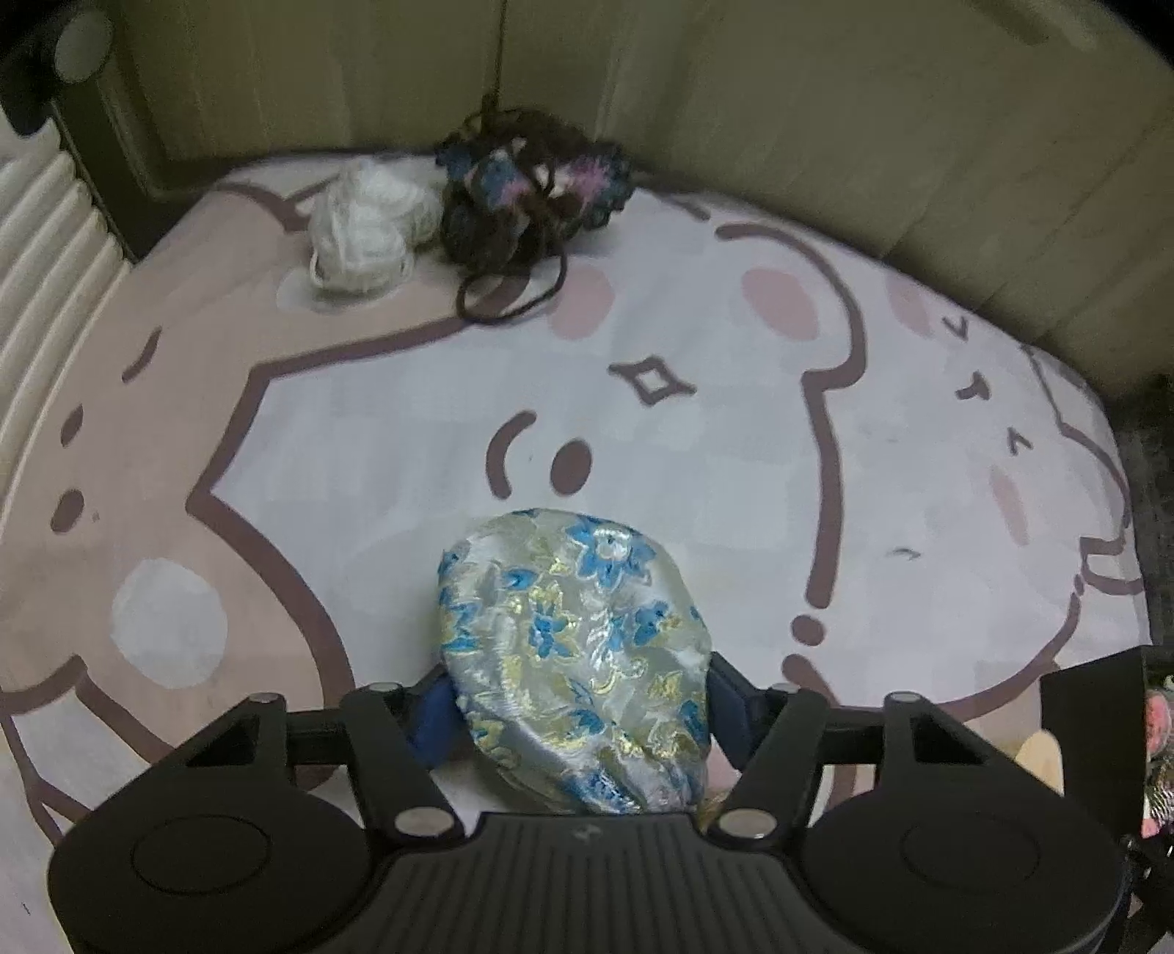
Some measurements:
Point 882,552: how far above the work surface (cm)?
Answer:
Relative to the work surface, the height of point 882,552 is 0.0 cm.
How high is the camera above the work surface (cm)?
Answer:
The camera is 18.5 cm above the work surface.
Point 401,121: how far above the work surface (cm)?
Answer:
Relative to the work surface, the height of point 401,121 is 2.0 cm.
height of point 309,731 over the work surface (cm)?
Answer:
Point 309,731 is 8.3 cm above the work surface.
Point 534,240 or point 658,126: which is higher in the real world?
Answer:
Of point 534,240 and point 658,126, point 658,126 is higher.
